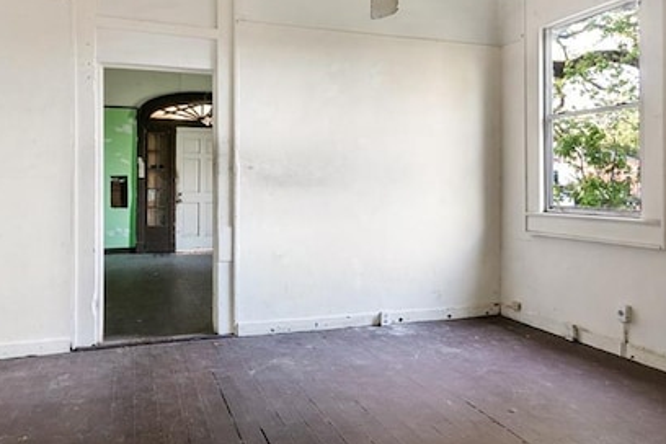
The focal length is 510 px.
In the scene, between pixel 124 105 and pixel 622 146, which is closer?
pixel 622 146

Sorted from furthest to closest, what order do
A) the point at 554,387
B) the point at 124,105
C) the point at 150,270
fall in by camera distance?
1. the point at 124,105
2. the point at 150,270
3. the point at 554,387

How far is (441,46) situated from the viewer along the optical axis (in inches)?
172

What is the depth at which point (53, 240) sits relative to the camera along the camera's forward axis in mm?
3423

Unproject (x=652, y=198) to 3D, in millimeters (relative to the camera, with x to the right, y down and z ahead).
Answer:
(1994, -163, 3319)

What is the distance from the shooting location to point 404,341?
3.92 m

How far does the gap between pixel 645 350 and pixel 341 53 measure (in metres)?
2.97

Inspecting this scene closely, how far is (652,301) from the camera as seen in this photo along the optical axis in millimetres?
3443

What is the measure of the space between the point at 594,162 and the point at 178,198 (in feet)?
21.2

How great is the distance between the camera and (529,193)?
432 cm

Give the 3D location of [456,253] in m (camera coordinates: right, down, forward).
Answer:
(1.07, 0.26, 4.61)

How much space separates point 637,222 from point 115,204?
24.1 feet

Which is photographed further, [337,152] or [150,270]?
[150,270]

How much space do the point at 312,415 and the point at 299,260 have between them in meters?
1.57

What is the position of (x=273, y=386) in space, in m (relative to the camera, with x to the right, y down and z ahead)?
(-0.35, 0.93, 3.04)

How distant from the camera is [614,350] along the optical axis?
12.2 ft

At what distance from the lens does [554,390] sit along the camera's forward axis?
307 cm

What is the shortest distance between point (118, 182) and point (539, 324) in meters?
6.62

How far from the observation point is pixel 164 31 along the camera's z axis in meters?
3.57

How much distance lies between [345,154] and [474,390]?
200 centimetres

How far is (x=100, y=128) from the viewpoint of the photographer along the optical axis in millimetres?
3483

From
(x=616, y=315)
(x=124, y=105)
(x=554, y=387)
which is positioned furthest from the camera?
(x=124, y=105)

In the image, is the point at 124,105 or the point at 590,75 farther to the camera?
the point at 124,105
